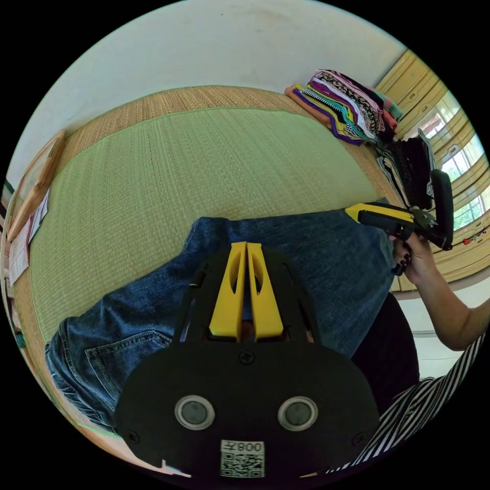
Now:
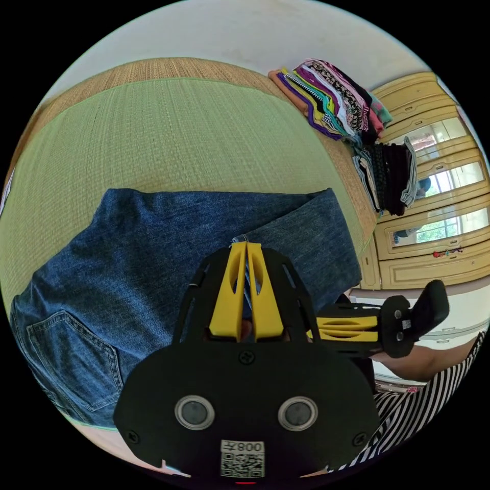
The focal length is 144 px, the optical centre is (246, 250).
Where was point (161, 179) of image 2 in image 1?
[239, 207]
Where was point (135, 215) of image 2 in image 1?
[227, 239]
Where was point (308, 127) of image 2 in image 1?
[334, 140]
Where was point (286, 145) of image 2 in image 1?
[324, 163]
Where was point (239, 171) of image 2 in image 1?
[298, 195]
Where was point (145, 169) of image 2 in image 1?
[222, 198]
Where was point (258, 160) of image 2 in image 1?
[308, 182]
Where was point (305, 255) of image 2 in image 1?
[358, 261]
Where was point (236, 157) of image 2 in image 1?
[292, 183]
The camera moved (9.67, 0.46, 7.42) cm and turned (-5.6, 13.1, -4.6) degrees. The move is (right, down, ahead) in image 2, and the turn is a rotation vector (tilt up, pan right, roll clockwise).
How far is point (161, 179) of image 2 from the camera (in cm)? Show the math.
Match in image 1: (239, 207)
Lens distortion: too large to triangulate
Depth by eye: about 25.6 cm
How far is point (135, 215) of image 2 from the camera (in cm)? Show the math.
Match in image 1: (227, 239)
Lens distortion: too large to triangulate
Depth by eye: about 20.9 cm
